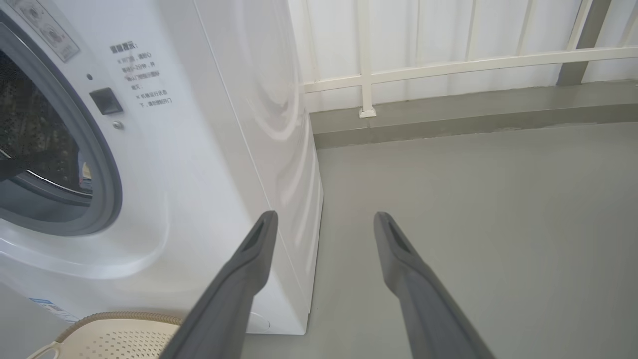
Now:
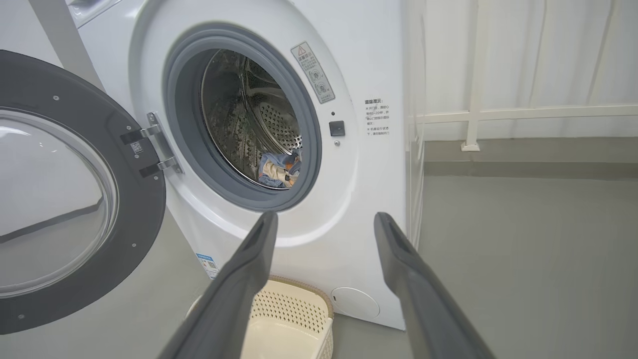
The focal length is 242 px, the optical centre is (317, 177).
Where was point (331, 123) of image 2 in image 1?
[94, 94]
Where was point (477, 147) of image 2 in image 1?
[374, 113]
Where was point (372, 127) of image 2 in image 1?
[142, 94]
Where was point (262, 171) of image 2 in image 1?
[82, 175]
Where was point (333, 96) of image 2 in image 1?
[76, 48]
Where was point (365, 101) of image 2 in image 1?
[111, 50]
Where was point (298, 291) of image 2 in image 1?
[158, 326]
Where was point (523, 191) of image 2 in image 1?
[417, 151]
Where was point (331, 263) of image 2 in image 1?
[186, 285]
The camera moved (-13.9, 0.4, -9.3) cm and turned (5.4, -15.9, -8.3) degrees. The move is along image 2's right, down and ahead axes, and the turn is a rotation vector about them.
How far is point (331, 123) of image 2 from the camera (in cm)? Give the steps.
In image 1: (94, 94)
Lens distortion: too large to triangulate
Depth by eye ≈ 34.4 cm
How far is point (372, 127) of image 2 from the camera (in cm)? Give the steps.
In image 1: (142, 94)
Lens distortion: small
Without the rotation = (142, 94) rotated by (-5.4, 15.9, 8.3) degrees = (242, 112)
Parallax in x = 242 - 372 = -130 px
Pixels from centre = 242 - 317 = -75 px
Depth = (focal length · move right - pixels from centre · move ahead) / parallax = (242 · (-13.9) - (-75) · (-9.3)) / (-130) = (-3363.8 - 697.5) / (-130) = -4061.3 / (-130) = 31.2 cm
